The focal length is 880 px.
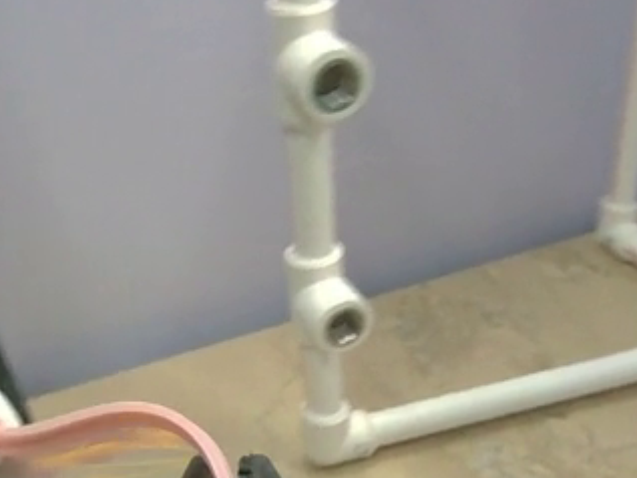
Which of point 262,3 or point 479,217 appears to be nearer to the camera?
point 262,3

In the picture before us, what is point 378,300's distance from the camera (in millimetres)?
799

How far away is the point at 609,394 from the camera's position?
26.67 inches

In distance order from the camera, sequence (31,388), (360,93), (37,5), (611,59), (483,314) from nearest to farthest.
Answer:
(360,93), (37,5), (31,388), (483,314), (611,59)

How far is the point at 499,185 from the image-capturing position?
0.842m

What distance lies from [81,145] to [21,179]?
52 mm

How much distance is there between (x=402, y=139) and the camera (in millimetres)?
777

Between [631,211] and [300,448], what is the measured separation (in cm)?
41.3

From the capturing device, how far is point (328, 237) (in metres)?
0.519

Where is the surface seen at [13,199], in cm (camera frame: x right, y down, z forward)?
(-23.2, -3.0, 65.0)

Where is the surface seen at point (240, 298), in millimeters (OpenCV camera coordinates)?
(-71, 53, 773)

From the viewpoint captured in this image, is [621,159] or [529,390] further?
[621,159]

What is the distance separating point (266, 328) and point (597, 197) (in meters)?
0.368

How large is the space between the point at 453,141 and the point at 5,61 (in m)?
0.390

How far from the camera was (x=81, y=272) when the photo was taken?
69.8 cm

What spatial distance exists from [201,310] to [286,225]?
0.342 ft

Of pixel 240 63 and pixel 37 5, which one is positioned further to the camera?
pixel 240 63

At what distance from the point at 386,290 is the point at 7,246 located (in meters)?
0.353

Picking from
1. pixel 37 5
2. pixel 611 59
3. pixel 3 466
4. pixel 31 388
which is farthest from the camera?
pixel 611 59

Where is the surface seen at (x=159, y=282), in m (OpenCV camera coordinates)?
(-0.135, 0.037, 0.733)

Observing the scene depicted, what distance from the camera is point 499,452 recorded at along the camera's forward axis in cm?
62.3

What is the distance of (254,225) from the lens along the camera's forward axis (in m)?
0.749

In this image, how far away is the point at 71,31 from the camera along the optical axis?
0.618 meters
